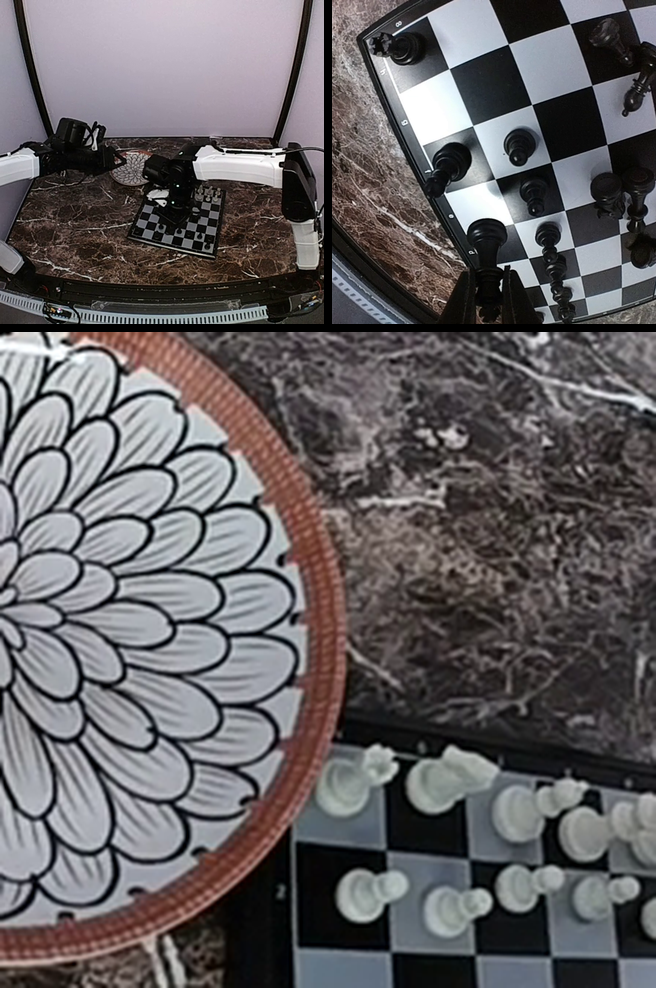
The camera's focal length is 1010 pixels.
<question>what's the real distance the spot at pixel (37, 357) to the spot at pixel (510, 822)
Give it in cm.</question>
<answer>It's about 21.6 cm.</answer>
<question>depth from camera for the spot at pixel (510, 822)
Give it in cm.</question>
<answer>The spot at pixel (510, 822) sits about 32.6 cm away.</answer>
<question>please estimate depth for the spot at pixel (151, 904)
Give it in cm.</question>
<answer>The camera is 24.6 cm from the spot at pixel (151, 904).</answer>
